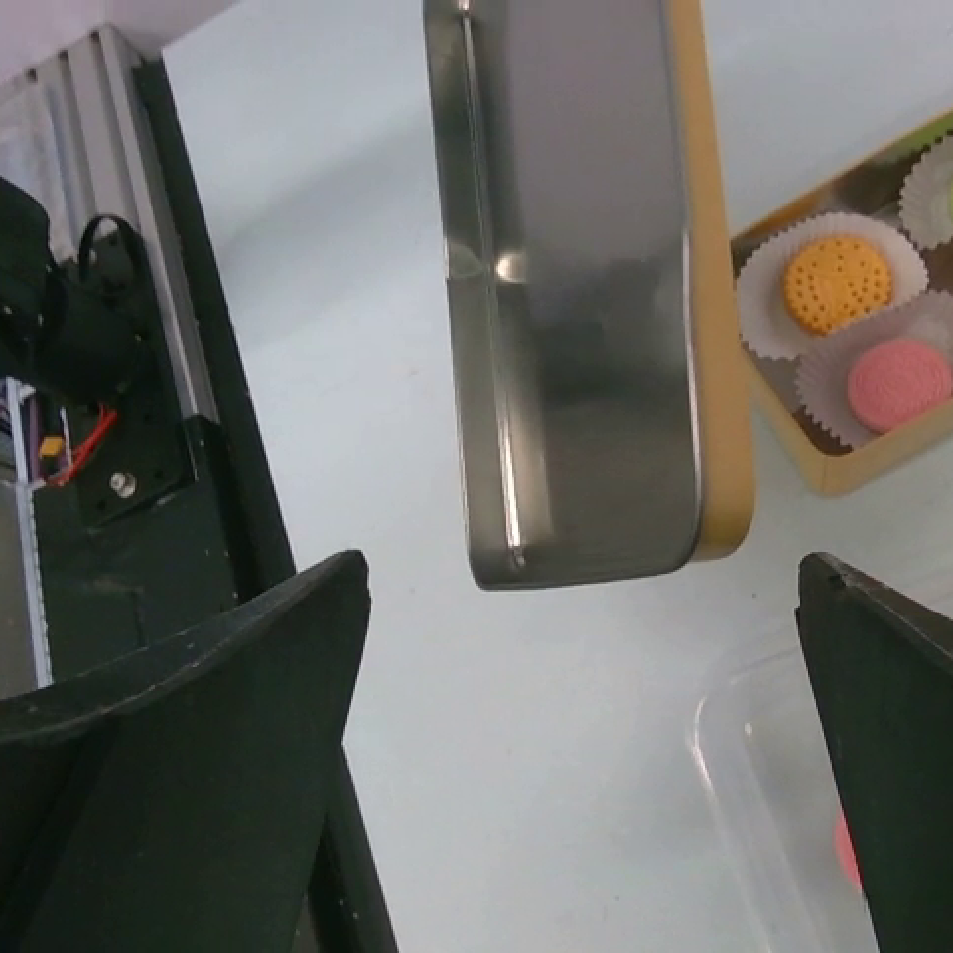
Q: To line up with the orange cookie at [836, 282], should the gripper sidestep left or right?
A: right
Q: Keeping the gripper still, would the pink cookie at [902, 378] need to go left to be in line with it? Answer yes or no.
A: yes
